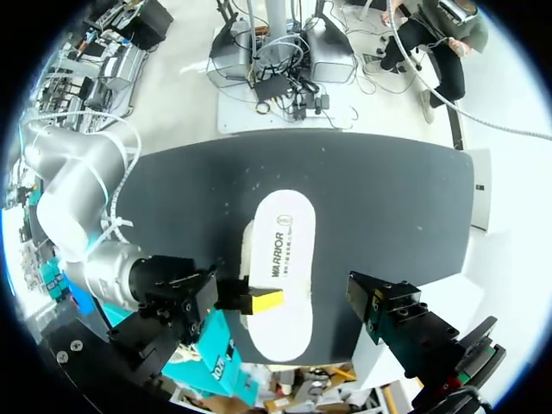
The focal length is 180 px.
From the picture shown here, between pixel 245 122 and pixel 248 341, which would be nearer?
pixel 248 341

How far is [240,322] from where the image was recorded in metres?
0.424

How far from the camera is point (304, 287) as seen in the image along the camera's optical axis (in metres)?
0.195

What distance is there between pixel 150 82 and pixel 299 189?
5.699ft

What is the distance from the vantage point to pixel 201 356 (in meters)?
0.266

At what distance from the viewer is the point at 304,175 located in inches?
13.71

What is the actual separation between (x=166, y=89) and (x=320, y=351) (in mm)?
1829

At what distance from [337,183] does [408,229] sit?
212mm

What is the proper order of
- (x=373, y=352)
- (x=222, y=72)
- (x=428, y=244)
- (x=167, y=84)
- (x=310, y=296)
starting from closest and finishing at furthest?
(x=310, y=296) → (x=373, y=352) → (x=428, y=244) → (x=222, y=72) → (x=167, y=84)

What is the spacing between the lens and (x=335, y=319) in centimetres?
40.5

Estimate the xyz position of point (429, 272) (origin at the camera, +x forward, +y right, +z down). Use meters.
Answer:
(0.367, 0.418, 0.173)

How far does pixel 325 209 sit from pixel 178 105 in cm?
131.0

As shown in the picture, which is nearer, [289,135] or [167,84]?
[289,135]

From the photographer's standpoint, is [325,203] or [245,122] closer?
[325,203]

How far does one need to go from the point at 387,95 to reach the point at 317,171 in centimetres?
114.6

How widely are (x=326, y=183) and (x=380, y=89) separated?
114.6 cm

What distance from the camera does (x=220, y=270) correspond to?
397 mm

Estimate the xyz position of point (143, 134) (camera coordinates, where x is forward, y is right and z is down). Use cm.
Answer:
(105.9, -110.5, -61.8)

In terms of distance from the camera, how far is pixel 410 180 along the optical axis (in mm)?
333

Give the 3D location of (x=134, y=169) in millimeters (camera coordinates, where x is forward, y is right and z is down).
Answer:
(369, -402, -116)

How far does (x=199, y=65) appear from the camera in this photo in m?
0.946

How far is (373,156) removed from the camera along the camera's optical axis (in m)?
0.332

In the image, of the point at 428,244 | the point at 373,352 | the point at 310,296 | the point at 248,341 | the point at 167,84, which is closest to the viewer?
the point at 310,296
